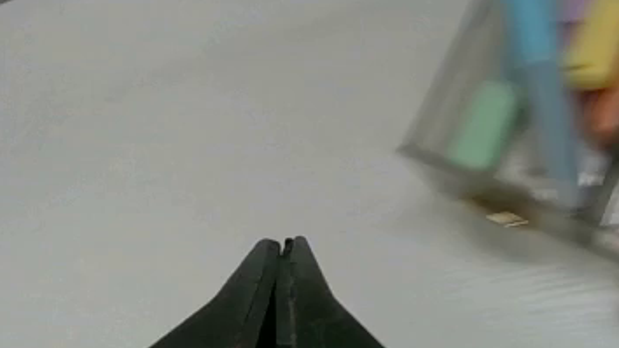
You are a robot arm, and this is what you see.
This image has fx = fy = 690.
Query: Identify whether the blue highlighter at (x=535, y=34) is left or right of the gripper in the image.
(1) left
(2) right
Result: 2
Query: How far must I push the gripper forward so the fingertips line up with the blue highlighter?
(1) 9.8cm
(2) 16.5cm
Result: 2
